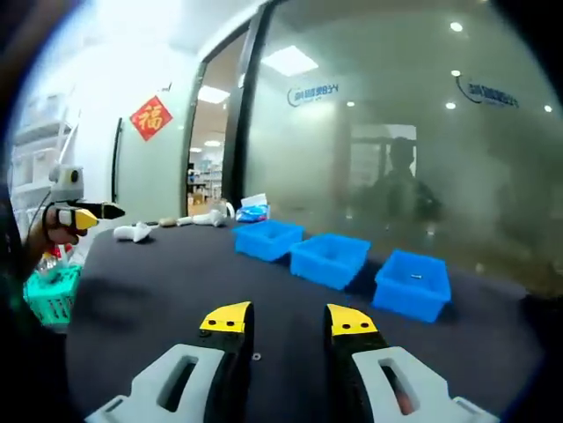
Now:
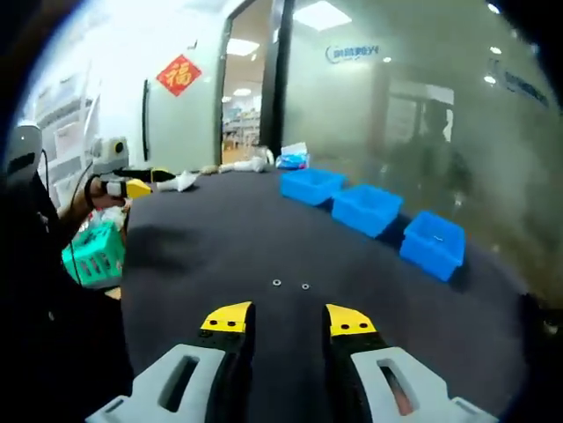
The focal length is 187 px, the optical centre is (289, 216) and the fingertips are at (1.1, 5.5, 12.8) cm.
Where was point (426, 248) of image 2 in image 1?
[403, 292]
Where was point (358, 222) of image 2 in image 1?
[322, 275]
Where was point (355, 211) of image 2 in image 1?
[318, 264]
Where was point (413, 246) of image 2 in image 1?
[387, 292]
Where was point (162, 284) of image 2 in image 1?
[108, 340]
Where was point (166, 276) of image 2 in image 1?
[113, 332]
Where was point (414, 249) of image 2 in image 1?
[390, 296]
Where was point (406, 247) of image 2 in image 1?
[380, 295]
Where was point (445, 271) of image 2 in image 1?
[430, 313]
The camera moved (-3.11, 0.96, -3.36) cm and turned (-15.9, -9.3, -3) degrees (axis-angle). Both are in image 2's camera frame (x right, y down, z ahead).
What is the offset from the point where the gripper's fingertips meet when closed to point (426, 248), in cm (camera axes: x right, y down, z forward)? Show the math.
Match in image 1: (403, 292)
Lens distortion: too large to triangulate
Estimated depth ≈ 24.2 cm
Right of the camera ≈ 22.3 cm
Down from the camera ≈ 5.2 cm
From the fingertips = (right, down, depth) - fingertips = (22.3, 5.2, 24.2) - (1.1, 5.5, 12.8) = (21.2, -0.3, 11.4) cm
Between the fingers? no
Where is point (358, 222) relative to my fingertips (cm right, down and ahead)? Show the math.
Match in image 1: (322, 275)
Lens distortion: small
Corrected for the turn = (322, 275) rotated by (15.9, 9.3, 3) degrees = (350, 225)
Shift in x = 350 - 358 = -8 px, too small to triangulate
Estimated depth ≈ 35.0 cm
Right of the camera ≈ 13.5 cm
Down from the camera ≈ 1.1 cm
From the fingertips = (right, down, depth) - fingertips = (13.5, 1.1, 35.0) - (1.1, 5.5, 12.8) = (12.4, -4.4, 22.2) cm
Between the fingers? no
